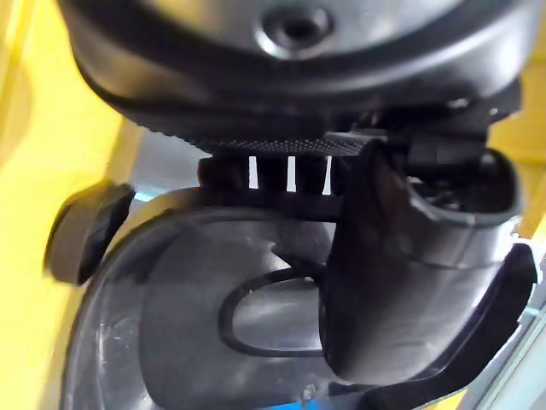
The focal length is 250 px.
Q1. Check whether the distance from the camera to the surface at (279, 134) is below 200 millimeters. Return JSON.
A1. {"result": true}

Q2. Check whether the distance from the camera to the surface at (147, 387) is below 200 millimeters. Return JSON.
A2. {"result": true}

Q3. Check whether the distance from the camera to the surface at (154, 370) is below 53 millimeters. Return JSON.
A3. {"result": false}

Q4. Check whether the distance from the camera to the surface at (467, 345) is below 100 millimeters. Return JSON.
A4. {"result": false}

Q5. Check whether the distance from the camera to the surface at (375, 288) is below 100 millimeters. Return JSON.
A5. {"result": true}

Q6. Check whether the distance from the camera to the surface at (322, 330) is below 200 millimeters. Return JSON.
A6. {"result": true}

